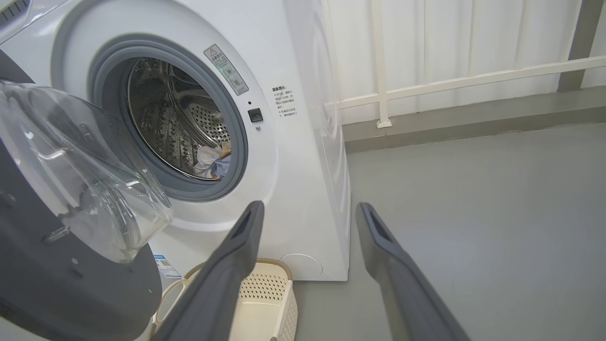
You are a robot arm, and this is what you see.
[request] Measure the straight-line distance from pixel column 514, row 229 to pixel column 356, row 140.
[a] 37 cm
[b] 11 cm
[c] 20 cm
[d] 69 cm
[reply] [d] 69 cm
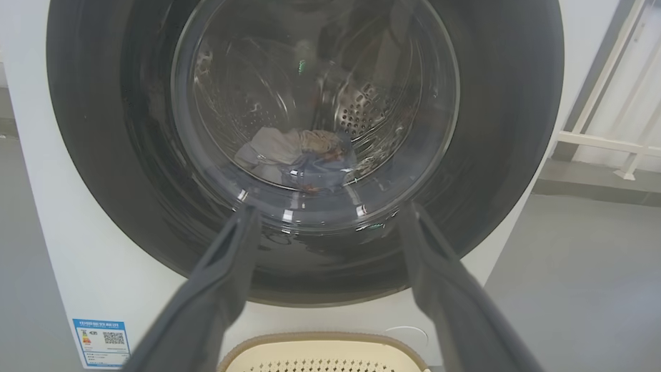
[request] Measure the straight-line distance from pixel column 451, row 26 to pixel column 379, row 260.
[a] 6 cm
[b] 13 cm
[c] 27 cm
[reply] [c] 27 cm
